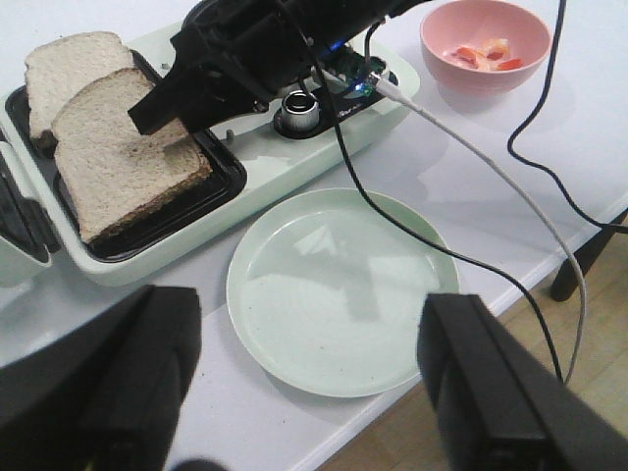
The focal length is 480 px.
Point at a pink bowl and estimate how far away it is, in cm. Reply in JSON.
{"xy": [458, 24], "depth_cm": 55.5}
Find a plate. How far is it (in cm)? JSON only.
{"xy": [328, 284], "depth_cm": 40.0}
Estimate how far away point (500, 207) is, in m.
0.448
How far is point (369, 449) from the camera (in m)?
1.033
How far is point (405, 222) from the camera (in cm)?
42.5
